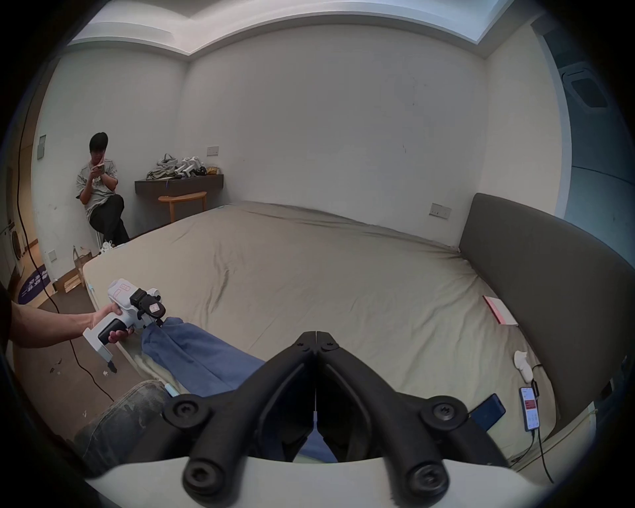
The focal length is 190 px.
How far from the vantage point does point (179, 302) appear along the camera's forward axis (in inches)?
17.28

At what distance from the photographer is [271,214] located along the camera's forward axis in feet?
4.264

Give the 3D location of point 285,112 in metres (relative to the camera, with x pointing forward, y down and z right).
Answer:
(1.257, -1.172, -0.270)

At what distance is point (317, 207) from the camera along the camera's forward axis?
1518 mm

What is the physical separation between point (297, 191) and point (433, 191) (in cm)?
109.9

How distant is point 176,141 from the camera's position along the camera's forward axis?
1.616m

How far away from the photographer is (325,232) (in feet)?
3.647

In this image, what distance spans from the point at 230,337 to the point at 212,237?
0.635m

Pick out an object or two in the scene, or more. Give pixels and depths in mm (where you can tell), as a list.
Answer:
- person (100, 193)
- shelf (179, 183): 1182 mm
- grey headboard (550, 275)
- phone (528, 407)
- pink book (498, 308)

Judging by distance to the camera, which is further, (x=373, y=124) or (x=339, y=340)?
(x=373, y=124)

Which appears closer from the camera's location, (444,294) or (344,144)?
(444,294)

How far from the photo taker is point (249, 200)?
1664mm

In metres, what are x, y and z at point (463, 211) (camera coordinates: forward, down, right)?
(1.172, -0.336, 1.150)

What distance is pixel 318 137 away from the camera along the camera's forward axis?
128.6 cm

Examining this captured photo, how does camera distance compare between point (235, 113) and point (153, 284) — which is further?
point (235, 113)

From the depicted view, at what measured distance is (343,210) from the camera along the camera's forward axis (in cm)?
146.9

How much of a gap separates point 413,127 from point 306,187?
982mm

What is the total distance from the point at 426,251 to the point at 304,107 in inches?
56.22
